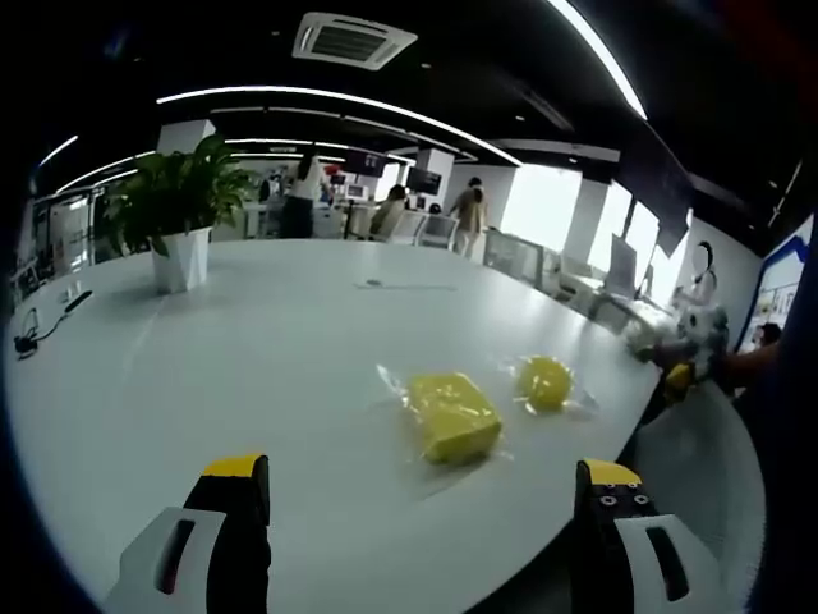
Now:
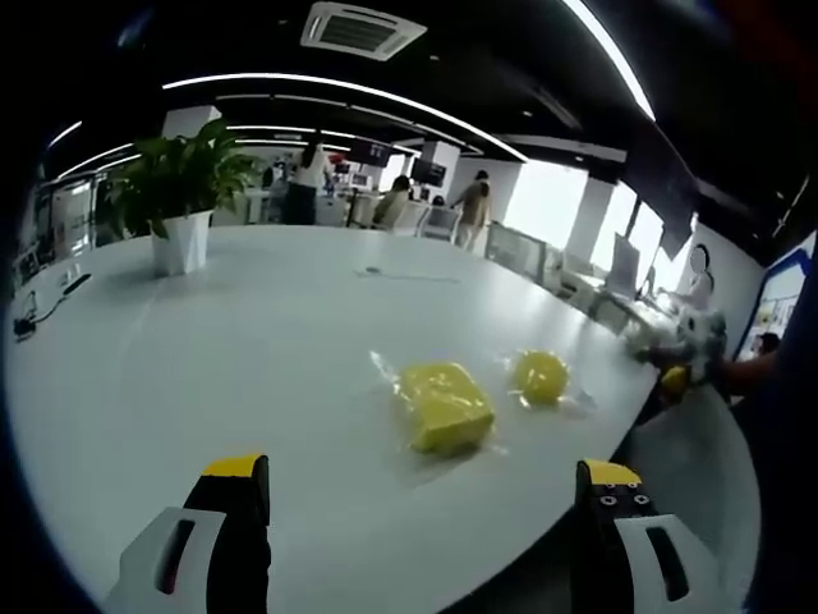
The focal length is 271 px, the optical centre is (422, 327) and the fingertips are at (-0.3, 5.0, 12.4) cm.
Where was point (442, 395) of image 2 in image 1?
[449, 406]
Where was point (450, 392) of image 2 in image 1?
[458, 402]
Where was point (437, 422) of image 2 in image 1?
[446, 433]
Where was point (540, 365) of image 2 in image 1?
[544, 371]
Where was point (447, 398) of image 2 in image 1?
[455, 408]
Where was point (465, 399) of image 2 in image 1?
[473, 409]
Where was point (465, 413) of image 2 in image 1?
[473, 423]
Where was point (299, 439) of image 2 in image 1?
[307, 452]
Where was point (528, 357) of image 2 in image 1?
[532, 364]
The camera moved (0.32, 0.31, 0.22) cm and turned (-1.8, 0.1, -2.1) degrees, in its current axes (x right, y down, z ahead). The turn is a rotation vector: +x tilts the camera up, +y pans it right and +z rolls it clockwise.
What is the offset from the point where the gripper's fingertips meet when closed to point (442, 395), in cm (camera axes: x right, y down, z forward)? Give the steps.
In image 1: (449, 406)
Lens distortion: small
Corrected for the turn = (449, 406) rotated by (1.8, -0.1, 2.1) degrees = (446, 398)
Parallax in x = 446 - 442 = 4 px, too small to triangulate
Estimated depth ~ 24.9 cm
Right of the camera = (x - centre x) * depth / focal length = (442 - 422) * 24.9 / 271 = 1.8 cm
Down from the camera = (y - centre y) * depth / focal length = (395 - 327) * 24.9 / 271 = 6.2 cm
From the fingertips = (right, down, depth) - fingertips = (1.8, 6.2, 24.9) - (-0.3, 5.0, 12.4) = (2.1, 1.2, 12.5) cm
Between the fingers? no
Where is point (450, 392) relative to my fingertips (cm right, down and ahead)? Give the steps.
In image 1: (458, 402)
Lens distortion: small
Corrected for the turn = (458, 402) rotated by (1.8, -0.1, 2.1) degrees = (455, 394)
Parallax in x = 455 - 450 = 5 px, too small to triangulate
Estimated depth ~ 25.6 cm
Right of the camera = (x - centre x) * depth / focal length = (450 - 422) * 25.6 / 271 = 2.6 cm
Down from the camera = (y - centre y) * depth / focal length = (392 - 327) * 25.6 / 271 = 6.1 cm
From the fingertips = (right, down, depth) - fingertips = (2.6, 6.1, 25.6) - (-0.3, 5.0, 12.4) = (2.9, 1.1, 13.2) cm
Between the fingers? no
